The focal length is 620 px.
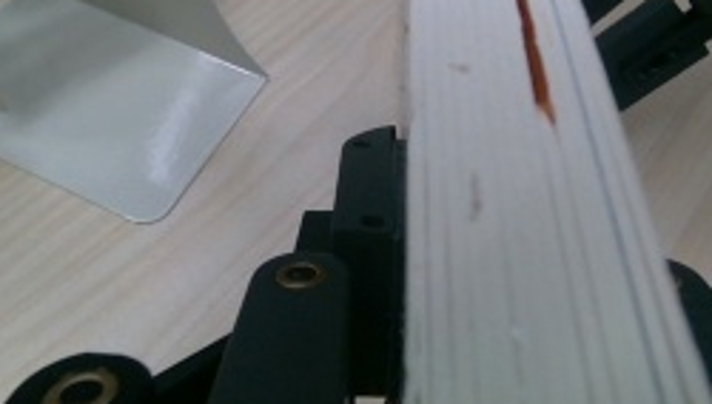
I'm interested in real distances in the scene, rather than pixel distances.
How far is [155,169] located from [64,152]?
38 mm

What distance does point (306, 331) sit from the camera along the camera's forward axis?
7.5cm

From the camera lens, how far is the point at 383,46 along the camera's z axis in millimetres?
287

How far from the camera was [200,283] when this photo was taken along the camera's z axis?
0.745 feet

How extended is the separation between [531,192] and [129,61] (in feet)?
0.82

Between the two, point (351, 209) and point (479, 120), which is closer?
point (479, 120)

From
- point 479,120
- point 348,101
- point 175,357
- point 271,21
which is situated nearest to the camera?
point 479,120

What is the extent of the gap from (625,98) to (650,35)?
0.02 meters

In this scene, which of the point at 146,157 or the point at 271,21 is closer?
the point at 146,157

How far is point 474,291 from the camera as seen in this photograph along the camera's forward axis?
0.201ft

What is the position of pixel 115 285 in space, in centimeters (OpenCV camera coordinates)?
(-8.4, 2.9, 22.6)

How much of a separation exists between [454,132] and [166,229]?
18.4 centimetres

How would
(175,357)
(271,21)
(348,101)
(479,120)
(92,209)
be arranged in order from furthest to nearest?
(271,21) > (348,101) > (92,209) > (175,357) > (479,120)

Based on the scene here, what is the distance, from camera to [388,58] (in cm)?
28.3

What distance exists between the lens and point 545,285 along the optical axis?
61mm

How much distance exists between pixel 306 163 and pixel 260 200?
0.080 ft

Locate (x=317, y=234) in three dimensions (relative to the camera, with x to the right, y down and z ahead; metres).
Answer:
(-0.006, 0.005, 0.104)

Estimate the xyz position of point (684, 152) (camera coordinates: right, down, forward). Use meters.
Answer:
(0.143, -0.021, 0.260)

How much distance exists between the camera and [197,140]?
25.6 centimetres

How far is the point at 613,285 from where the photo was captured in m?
0.06

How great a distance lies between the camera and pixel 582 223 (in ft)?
0.21

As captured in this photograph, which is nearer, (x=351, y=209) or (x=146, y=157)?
(x=351, y=209)
